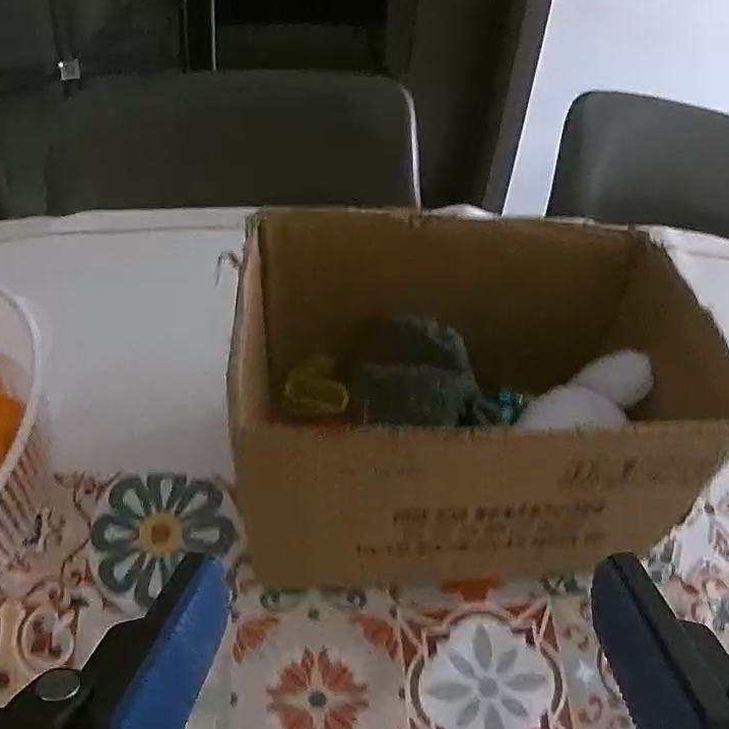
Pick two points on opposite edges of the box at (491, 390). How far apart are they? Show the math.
Real span ≈ 19.7 cm
Edges: (489, 219), (494, 576)
Span in the image = √((494 − 489)² + (576 − 219)²) = 357 px
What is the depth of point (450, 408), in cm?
33.4
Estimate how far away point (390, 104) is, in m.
0.535
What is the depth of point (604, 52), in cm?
121.5
